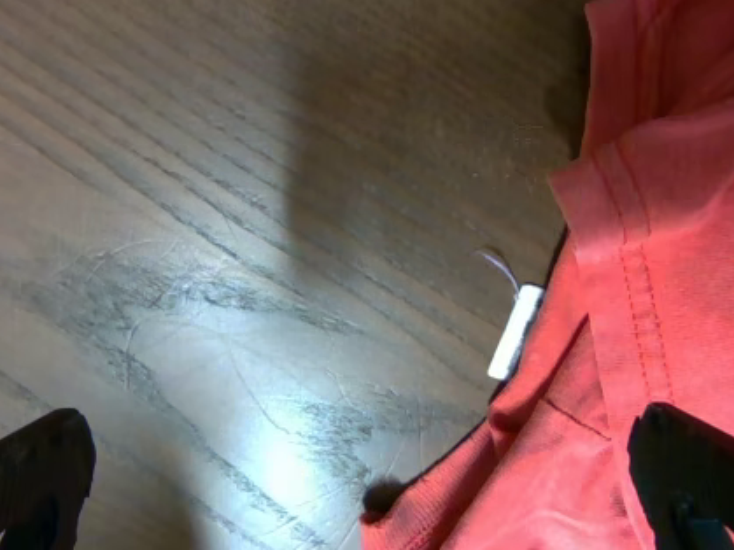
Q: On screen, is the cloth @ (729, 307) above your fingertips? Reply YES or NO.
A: YES
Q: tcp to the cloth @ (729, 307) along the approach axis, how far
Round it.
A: roughly 2 inches
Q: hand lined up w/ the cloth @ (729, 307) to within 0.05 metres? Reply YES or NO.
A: NO
